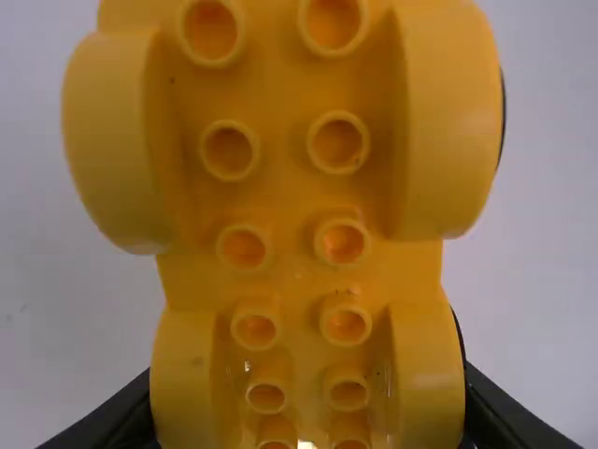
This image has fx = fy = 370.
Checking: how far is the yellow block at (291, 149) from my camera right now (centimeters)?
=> 6.3 centimeters
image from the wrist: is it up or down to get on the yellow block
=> up
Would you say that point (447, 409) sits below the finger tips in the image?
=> yes
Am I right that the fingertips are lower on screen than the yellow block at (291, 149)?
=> yes
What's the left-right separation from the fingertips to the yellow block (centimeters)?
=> left 0.3 centimeters
